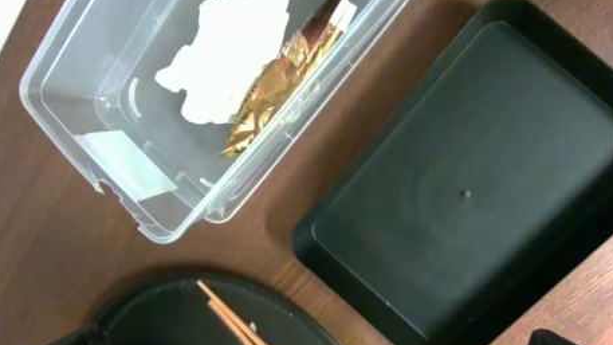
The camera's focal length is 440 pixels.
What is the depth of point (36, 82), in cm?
35.3
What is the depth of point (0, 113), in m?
0.49
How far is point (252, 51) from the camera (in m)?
0.37
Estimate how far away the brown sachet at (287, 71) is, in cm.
37.0
